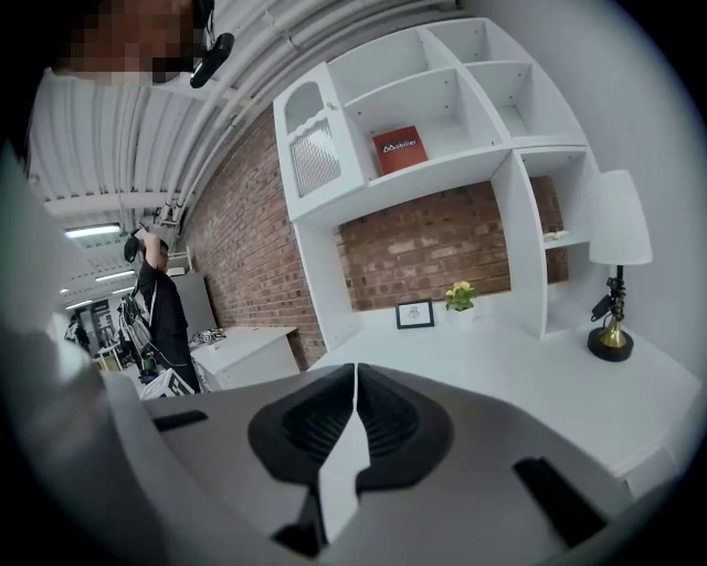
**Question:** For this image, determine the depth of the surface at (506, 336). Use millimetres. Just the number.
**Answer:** 387

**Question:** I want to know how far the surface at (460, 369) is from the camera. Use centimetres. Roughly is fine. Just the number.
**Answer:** 35

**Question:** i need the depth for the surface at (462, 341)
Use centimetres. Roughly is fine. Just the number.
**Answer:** 46

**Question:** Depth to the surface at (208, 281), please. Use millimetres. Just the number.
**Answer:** 1872

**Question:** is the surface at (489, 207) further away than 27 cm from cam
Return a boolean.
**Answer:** True

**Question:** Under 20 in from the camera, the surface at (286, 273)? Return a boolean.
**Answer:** False

